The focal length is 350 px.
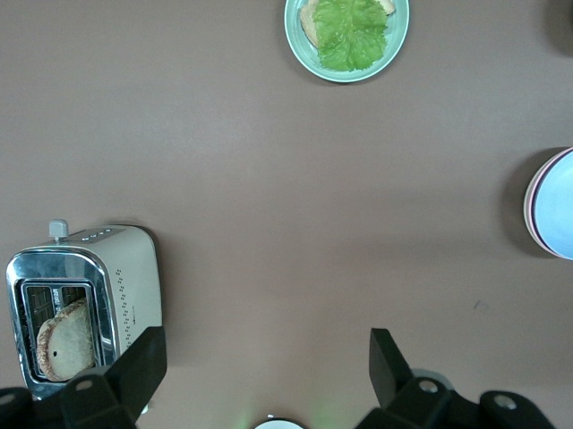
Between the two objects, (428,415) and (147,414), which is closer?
(428,415)

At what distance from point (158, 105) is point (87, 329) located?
382 millimetres

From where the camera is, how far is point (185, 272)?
2.151ft

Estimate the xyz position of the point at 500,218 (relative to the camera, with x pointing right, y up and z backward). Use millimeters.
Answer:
(376, 0, -614)

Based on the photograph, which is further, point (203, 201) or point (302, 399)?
point (302, 399)

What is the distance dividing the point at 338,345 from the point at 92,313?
43.0 centimetres

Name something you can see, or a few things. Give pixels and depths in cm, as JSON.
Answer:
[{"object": "blue plate", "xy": [560, 206], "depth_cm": 58.7}]

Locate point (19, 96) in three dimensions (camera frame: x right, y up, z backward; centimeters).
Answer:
(-48.0, 21.6, -61.1)

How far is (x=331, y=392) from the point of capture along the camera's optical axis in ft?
2.253

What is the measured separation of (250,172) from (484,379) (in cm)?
60.0

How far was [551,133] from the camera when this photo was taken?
58.5cm

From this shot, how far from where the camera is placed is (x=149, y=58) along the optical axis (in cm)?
59.1

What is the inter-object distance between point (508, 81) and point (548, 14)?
0.112 m

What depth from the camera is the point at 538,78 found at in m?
0.569

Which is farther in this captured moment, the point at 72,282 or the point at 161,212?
the point at 161,212

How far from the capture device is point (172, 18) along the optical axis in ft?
1.895

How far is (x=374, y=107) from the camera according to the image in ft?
1.933

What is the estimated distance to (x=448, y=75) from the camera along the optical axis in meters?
0.575
